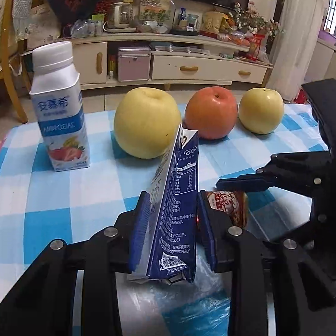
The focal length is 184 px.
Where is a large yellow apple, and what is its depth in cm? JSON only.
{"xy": [146, 123], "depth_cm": 17.6}
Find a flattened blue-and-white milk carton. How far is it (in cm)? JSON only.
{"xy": [183, 162], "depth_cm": 15.1}
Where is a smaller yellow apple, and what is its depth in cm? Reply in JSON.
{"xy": [261, 110], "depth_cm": 25.5}
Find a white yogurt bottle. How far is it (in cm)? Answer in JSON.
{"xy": [61, 111], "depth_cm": 14.0}
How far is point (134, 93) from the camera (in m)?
0.18
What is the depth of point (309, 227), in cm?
9.2
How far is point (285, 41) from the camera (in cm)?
127.7
